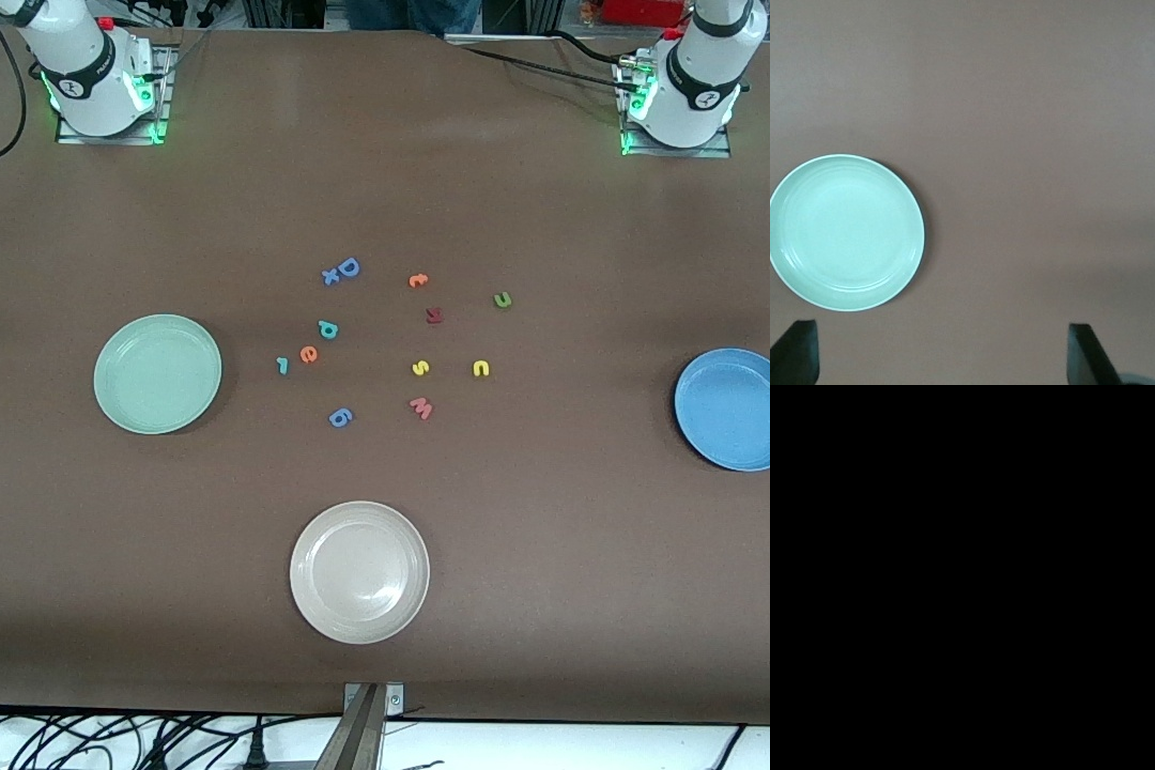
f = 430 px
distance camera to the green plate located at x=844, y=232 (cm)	55
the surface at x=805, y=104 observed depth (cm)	54
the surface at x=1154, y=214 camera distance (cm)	54
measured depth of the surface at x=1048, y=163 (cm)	53
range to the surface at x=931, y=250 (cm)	56
